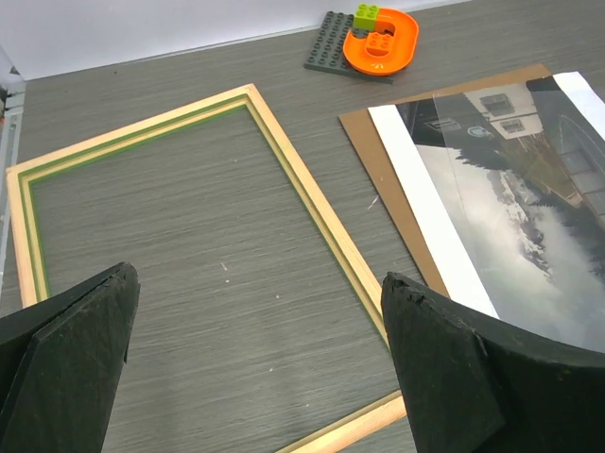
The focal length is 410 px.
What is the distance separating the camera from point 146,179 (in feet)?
1.601

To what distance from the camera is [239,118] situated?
54.0 cm

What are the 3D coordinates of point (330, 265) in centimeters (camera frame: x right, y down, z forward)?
(2.8, 4.2, 43.9)

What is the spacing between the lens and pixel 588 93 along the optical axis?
0.571 m

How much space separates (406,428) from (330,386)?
7.4 cm

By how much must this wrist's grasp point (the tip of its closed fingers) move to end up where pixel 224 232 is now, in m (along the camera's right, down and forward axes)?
(-0.072, -0.012, 0.307)

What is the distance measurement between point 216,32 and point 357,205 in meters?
0.364

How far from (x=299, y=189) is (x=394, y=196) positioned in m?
0.111

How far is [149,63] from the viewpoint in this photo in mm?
593

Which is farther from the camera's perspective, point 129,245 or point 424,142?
point 424,142

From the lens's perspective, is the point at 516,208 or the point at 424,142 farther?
the point at 424,142

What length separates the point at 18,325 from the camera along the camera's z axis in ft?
0.272

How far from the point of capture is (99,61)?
1.976 feet

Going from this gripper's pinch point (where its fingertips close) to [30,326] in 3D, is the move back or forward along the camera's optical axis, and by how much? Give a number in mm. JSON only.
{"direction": "back", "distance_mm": 66}

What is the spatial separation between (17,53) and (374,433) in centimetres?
67.6

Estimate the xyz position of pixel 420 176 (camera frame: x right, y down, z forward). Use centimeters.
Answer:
(13.8, -6.0, 49.8)

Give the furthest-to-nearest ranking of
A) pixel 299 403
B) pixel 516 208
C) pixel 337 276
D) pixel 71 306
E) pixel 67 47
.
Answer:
pixel 67 47 → pixel 516 208 → pixel 337 276 → pixel 299 403 → pixel 71 306

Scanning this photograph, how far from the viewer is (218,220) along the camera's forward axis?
46.2cm

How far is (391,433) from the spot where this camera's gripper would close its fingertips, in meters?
0.284

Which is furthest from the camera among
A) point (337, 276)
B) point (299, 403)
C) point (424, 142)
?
point (424, 142)

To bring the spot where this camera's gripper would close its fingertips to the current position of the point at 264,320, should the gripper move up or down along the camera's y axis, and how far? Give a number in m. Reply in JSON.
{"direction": "down", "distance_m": 0.076}

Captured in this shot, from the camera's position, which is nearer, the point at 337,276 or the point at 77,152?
the point at 337,276

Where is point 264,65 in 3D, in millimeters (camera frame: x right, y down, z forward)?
(-57, -236, 594)

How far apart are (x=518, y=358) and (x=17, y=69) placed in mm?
734

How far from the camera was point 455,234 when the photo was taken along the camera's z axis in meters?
0.459

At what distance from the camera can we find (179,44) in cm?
61.5

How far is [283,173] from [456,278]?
0.226m
